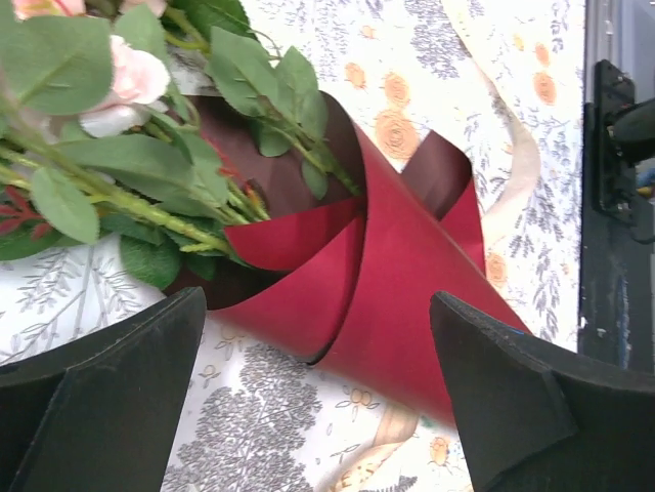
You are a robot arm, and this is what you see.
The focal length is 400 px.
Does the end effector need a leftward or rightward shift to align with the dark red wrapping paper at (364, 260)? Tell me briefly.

Right!

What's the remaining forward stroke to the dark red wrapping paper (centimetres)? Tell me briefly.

Still 4.4 centimeters.

